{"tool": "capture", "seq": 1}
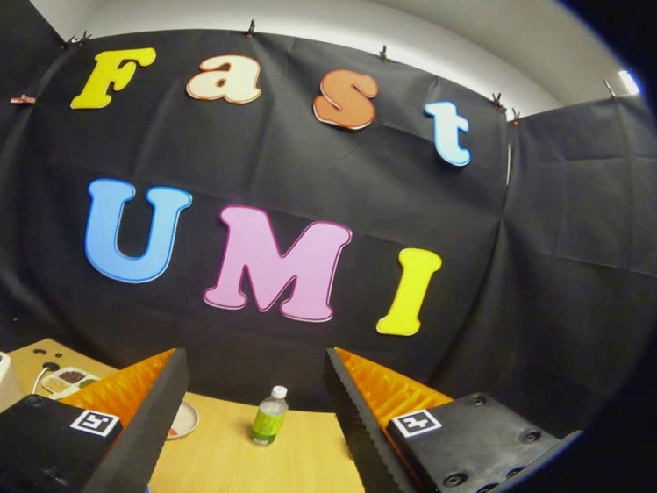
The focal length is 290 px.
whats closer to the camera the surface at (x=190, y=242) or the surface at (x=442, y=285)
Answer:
The surface at (x=190, y=242).
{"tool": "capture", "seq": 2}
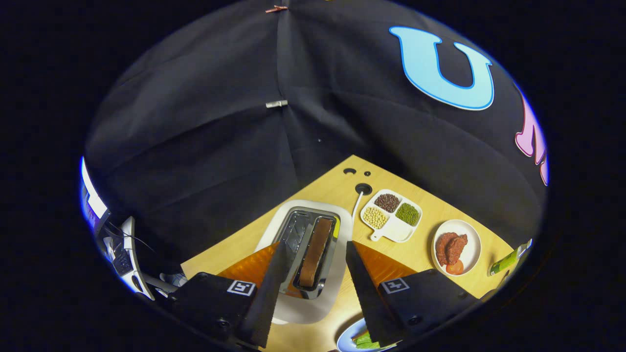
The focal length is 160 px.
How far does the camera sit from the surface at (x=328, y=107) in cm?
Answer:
61.7 cm.
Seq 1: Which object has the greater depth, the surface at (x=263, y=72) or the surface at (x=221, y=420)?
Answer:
The surface at (x=263, y=72).
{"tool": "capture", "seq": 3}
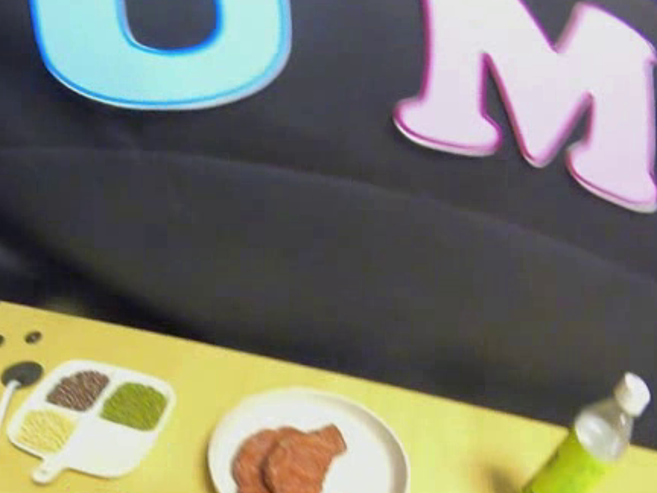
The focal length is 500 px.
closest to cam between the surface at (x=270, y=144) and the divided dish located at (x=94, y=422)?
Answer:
The divided dish located at (x=94, y=422).
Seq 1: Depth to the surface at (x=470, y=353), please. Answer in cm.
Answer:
84.5 cm.
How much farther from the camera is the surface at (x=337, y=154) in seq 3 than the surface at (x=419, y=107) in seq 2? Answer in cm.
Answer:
18.5 cm.
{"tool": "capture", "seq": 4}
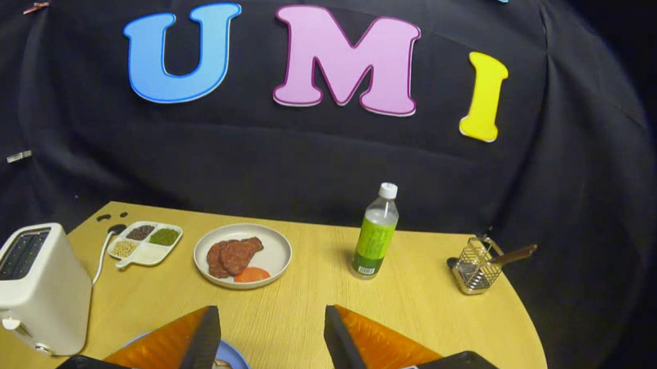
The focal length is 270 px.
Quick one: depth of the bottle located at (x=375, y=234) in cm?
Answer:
45.2 cm.
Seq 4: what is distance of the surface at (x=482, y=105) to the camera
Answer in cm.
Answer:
62.1 cm.
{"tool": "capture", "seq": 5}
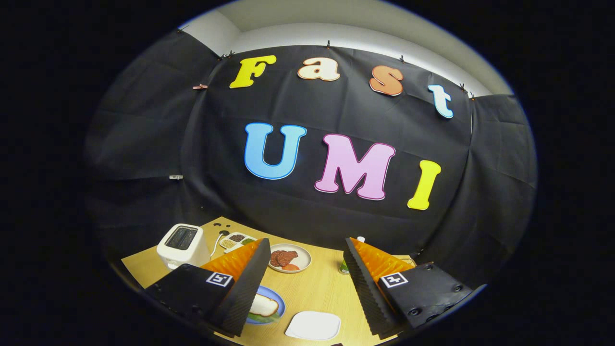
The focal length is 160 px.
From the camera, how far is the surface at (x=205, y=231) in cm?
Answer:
62.6 cm.
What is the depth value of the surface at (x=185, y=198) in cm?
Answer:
85.4 cm.
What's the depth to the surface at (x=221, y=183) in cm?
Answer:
83.3 cm.
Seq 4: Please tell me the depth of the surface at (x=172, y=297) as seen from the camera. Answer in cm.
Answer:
36.3 cm.
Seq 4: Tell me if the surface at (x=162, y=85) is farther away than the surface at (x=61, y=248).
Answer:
Yes.
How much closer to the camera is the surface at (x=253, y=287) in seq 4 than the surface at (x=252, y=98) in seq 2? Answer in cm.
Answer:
12.6 cm.
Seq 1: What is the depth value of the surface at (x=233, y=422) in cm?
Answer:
56.5 cm.
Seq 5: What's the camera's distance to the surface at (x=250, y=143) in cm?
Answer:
77.2 cm.
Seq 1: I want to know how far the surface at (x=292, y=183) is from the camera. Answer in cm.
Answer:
75.4 cm.
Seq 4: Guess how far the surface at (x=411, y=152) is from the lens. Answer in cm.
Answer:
66.8 cm.
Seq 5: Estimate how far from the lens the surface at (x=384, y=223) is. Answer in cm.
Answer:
71.7 cm.
